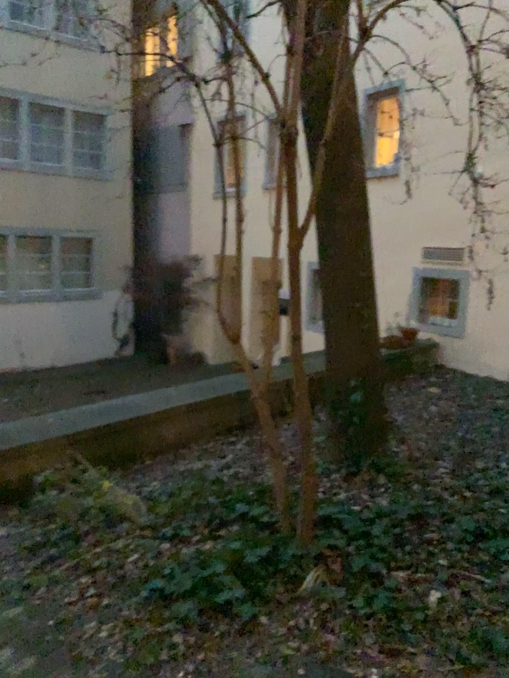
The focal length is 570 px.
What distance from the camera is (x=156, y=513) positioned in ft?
10.1

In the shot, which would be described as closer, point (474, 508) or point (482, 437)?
point (474, 508)

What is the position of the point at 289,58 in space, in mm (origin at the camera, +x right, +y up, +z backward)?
(119, 918, -1907)

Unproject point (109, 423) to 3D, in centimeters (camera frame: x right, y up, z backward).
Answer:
(-103, -66, -405)

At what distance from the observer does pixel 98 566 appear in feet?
8.77

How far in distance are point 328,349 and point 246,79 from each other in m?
1.68

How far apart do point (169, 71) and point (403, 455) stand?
2449 millimetres

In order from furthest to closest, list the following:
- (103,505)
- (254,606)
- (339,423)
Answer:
(339,423), (103,505), (254,606)

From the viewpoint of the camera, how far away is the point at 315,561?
2504 mm

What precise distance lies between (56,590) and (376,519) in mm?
1520

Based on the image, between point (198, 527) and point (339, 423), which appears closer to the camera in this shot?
point (198, 527)

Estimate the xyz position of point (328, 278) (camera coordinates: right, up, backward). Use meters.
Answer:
(0.46, 0.33, -3.47)

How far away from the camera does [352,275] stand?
11.4 ft

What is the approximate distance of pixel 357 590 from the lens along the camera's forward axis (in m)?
2.33

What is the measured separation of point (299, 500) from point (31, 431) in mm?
2028

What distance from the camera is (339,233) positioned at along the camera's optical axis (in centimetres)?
340

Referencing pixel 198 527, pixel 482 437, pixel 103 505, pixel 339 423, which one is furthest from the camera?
pixel 482 437

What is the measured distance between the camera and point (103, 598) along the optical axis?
2.42 meters

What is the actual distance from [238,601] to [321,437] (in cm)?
138

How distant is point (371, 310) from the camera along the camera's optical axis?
11.5 ft

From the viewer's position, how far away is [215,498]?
3.22 metres

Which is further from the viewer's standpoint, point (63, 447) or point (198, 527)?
point (63, 447)

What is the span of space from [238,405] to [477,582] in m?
2.60
